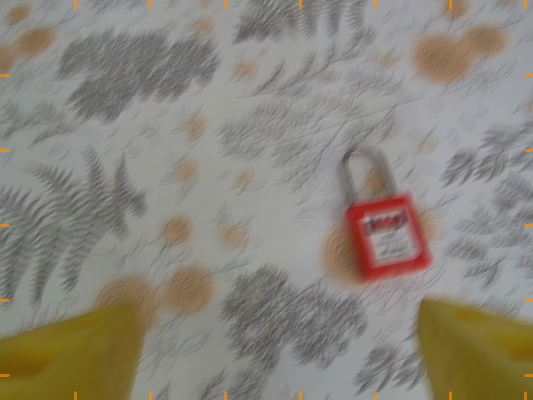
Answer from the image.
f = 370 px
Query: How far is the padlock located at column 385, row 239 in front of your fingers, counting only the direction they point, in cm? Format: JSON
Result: {"value_cm": 11.4}
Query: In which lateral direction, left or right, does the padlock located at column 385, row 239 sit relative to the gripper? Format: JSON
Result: {"value": "right"}
